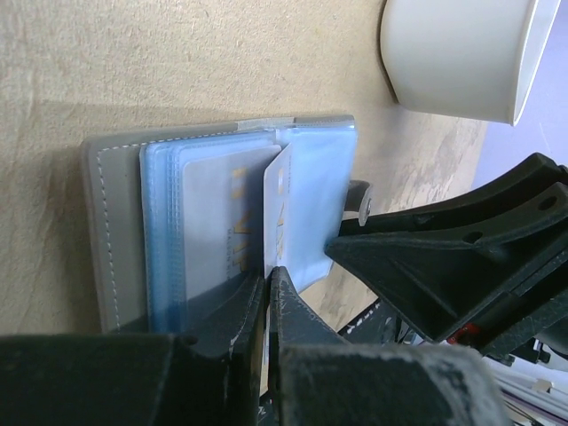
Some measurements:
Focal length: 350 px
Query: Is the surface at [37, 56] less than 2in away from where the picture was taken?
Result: no
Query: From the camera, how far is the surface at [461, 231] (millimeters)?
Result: 172mm
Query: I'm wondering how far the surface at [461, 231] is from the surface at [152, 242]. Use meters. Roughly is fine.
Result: 0.14m
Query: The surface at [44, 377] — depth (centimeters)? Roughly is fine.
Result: 3cm
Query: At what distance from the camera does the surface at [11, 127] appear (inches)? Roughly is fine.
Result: 3in
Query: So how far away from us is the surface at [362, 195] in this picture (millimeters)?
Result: 208mm
